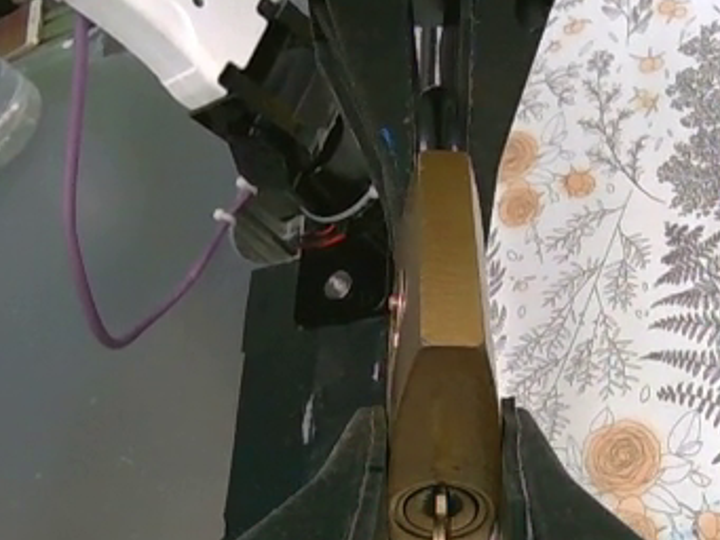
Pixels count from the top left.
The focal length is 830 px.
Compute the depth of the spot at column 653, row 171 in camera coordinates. 47.3 cm
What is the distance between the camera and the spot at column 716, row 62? 48.8 cm
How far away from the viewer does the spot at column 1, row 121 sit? 81.5 cm
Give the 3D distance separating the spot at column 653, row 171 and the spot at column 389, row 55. 33.7 cm
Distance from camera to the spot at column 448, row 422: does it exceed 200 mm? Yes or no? No
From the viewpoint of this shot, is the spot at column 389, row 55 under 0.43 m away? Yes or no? Yes
